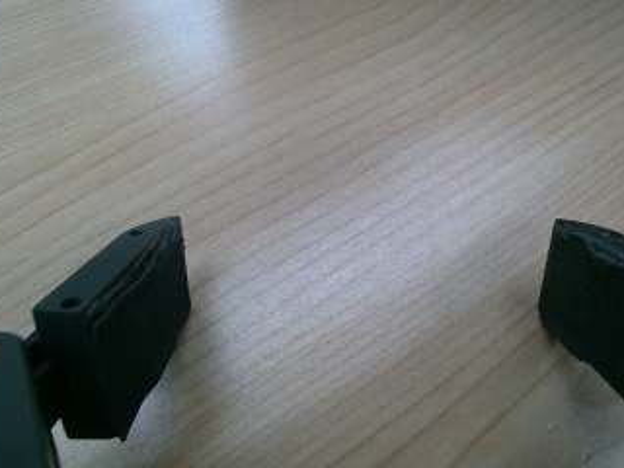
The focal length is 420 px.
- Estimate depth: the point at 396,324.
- Approx. 98 millimeters
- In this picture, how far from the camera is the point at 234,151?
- Approx. 121 millimeters
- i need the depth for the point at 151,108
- Approx. 129 millimeters
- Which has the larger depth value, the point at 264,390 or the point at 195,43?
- The point at 195,43
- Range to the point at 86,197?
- Approx. 115 millimeters
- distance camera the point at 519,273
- Approx. 102 millimeters
